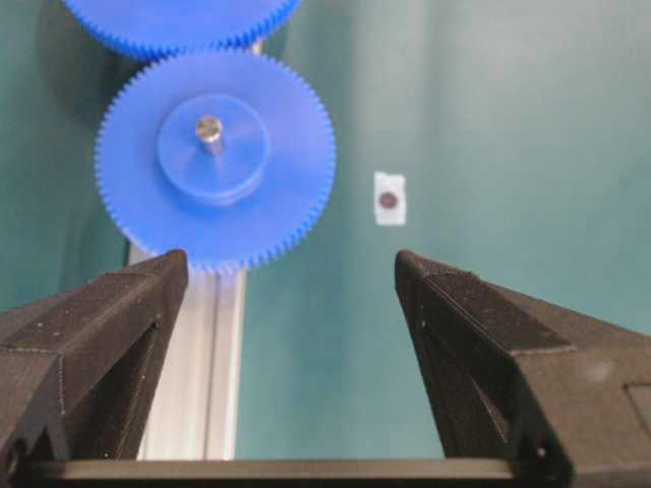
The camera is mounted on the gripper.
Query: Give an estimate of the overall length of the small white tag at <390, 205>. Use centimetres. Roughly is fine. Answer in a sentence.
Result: The length of the small white tag at <390, 205> is about 3 centimetres.
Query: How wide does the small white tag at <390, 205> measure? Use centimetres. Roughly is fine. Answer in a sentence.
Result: The small white tag at <390, 205> is approximately 2 centimetres in width.
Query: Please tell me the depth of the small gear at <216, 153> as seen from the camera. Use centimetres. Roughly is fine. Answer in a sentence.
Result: From the lens, the small gear at <216, 153> is about 33 centimetres away.
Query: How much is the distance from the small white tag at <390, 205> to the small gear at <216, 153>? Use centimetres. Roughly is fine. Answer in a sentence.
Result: A string stretched from the small white tag at <390, 205> to the small gear at <216, 153> would measure 12 centimetres.
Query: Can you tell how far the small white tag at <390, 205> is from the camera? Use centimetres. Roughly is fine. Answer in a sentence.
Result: From the viewpoint of this photo, the small white tag at <390, 205> is 41 centimetres away.
